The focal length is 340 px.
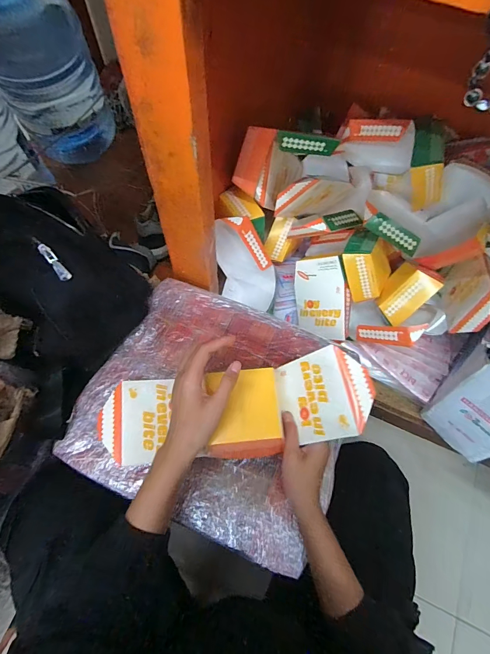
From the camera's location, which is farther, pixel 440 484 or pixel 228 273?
pixel 440 484

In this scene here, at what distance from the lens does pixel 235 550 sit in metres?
0.429

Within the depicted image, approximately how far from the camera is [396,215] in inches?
26.74

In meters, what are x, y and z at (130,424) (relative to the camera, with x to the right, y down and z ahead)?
(-0.149, 0.127, 0.441)

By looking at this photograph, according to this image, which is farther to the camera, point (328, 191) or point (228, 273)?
point (228, 273)

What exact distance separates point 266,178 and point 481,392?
502 millimetres

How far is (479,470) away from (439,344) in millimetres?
331

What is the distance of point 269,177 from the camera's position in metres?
0.590

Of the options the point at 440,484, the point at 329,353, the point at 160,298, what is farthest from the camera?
the point at 440,484

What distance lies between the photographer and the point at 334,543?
393 millimetres

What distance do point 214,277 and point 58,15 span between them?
774 mm

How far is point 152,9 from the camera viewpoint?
0.277m

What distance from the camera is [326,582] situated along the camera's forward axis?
37.4cm

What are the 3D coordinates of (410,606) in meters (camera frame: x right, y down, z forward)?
(0.243, 0.410, 0.500)

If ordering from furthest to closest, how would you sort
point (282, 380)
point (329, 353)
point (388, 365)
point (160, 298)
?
point (388, 365)
point (160, 298)
point (282, 380)
point (329, 353)

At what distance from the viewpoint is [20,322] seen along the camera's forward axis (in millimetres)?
423

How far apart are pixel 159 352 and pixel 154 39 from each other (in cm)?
38.7

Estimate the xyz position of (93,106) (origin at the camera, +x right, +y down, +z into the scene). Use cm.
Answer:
(-43.2, -62.6, 96.7)

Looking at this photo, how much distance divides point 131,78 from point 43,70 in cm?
74.6

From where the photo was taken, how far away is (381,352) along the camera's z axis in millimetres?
711

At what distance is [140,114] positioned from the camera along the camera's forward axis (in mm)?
375

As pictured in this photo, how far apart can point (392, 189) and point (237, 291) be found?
377 mm
